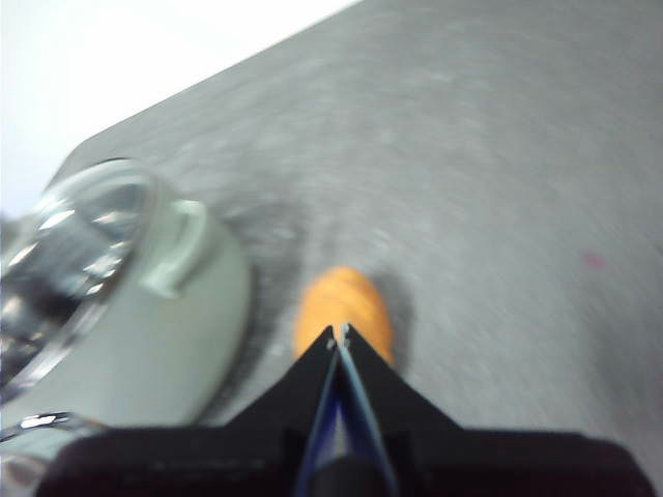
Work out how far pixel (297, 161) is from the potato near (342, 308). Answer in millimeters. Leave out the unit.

273

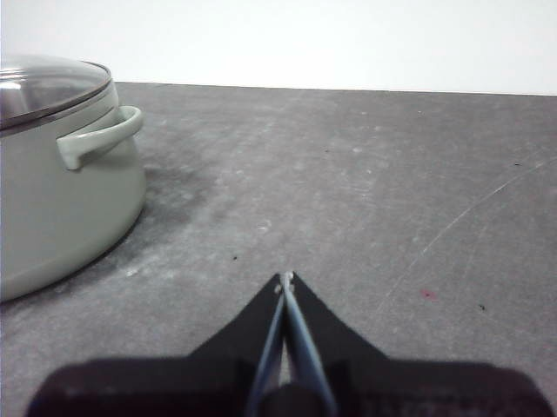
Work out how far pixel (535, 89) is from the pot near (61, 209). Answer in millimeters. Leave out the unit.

719

